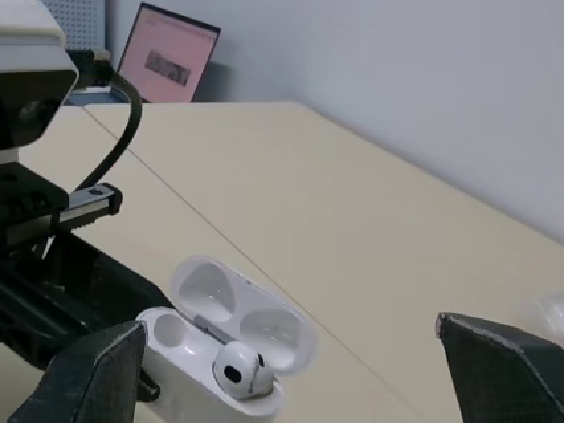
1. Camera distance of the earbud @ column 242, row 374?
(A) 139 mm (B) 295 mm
A
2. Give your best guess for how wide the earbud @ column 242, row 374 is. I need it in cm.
1.7 cm
